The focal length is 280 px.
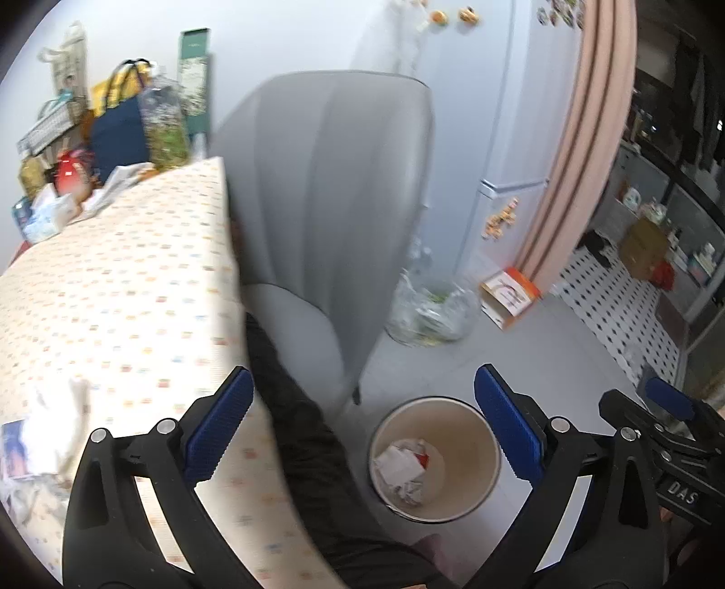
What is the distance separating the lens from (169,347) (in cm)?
17.2

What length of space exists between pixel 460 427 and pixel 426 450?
0.16 m

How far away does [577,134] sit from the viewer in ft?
2.30

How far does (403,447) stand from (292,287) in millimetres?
469

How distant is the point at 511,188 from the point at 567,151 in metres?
0.38

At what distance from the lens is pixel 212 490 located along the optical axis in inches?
4.35

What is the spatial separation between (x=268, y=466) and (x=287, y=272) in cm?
48.1

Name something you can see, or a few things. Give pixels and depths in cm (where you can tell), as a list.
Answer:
- grey chair [335, 204]: 43.3 cm
- round beige trash bin [458, 499]: 42.5 cm
- red scrap [422, 460]: 58.1 cm
- dotted cloth [113, 295]

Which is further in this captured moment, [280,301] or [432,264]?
[432,264]

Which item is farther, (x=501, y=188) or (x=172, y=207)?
(x=501, y=188)

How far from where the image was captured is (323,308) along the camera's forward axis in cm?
57.0

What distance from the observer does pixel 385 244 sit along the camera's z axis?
33.1cm

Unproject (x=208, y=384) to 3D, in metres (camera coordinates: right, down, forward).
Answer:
(-0.103, 0.063, 0.158)

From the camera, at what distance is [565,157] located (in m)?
0.79

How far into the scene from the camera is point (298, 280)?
590 mm

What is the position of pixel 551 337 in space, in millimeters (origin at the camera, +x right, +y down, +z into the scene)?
(882, 219, 1069)

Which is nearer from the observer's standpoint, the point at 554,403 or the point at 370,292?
the point at 370,292

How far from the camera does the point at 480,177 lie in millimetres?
775
